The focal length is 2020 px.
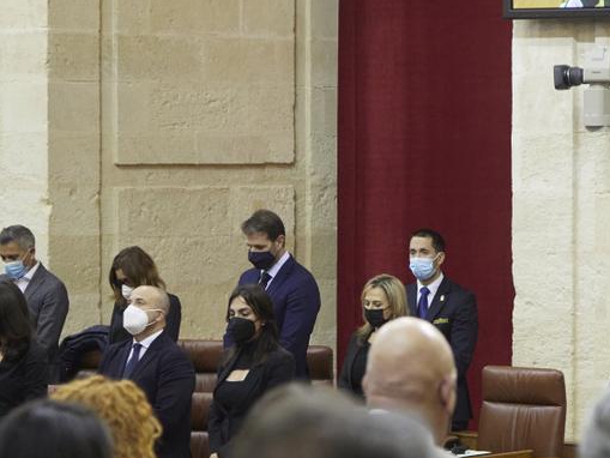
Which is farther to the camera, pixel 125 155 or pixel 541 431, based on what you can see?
pixel 125 155

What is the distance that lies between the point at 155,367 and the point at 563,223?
7.85ft

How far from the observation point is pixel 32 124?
11206 millimetres

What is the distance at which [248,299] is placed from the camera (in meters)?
8.24

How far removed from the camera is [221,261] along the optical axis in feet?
38.7

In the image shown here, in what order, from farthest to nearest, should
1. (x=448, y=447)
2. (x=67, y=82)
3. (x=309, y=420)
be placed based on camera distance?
1. (x=67, y=82)
2. (x=448, y=447)
3. (x=309, y=420)

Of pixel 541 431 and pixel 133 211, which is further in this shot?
pixel 133 211

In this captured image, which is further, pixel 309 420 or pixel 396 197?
pixel 396 197

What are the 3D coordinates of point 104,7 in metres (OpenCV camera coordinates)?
(-1.12, -1.24, 11.38)

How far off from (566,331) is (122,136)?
3.06 meters

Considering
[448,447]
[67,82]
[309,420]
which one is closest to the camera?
[309,420]

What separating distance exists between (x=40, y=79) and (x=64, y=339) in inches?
63.9

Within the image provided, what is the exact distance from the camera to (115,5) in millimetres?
11389

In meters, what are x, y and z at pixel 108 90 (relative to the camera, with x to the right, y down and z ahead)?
(-1.10, -0.77, 11.39)

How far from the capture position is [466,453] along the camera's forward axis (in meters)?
8.24

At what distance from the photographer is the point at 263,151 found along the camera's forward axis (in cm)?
1194

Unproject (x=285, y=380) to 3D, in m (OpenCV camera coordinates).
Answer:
(-0.08, 0.61, 8.18)

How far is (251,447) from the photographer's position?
1.77 meters

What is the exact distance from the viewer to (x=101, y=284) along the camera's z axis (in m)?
11.3

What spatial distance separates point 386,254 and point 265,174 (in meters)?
0.87

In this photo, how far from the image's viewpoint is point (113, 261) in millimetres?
10487

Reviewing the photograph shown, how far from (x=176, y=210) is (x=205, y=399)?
2.86m

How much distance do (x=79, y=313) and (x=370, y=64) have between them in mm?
2382
